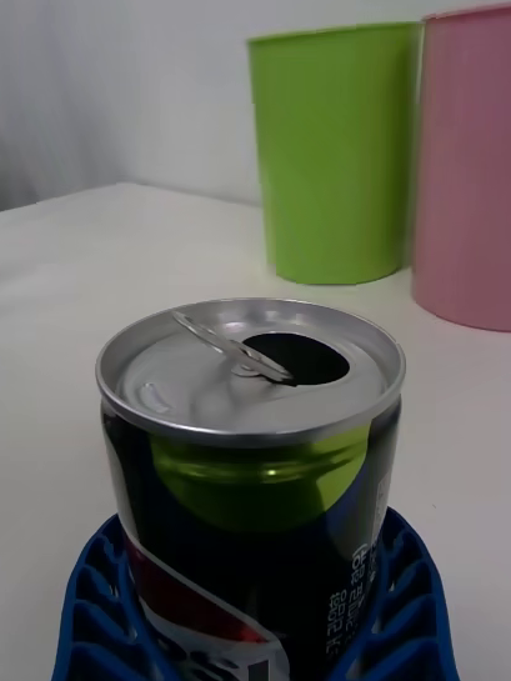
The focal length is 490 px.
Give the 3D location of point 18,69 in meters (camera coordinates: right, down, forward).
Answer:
(-0.552, -0.631, 1.132)

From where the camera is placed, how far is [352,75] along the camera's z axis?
400 millimetres

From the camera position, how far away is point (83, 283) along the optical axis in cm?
55.5

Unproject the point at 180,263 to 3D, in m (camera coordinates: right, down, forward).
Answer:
(-0.089, -0.091, 0.583)

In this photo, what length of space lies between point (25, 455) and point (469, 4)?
54.3cm

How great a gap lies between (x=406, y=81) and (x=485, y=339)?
0.741 feet

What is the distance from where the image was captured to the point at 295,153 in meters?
0.44

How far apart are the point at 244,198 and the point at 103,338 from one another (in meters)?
0.43

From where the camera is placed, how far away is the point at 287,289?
1.623 feet

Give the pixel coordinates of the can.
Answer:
(251, 481)

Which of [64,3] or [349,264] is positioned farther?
[64,3]

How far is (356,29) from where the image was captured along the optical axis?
1.259ft

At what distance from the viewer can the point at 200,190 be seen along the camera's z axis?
85.5 centimetres

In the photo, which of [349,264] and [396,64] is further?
[349,264]

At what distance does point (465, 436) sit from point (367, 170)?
0.26 m

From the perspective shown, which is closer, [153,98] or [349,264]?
[349,264]

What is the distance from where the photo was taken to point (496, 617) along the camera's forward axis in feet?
0.65

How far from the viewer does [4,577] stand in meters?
0.23
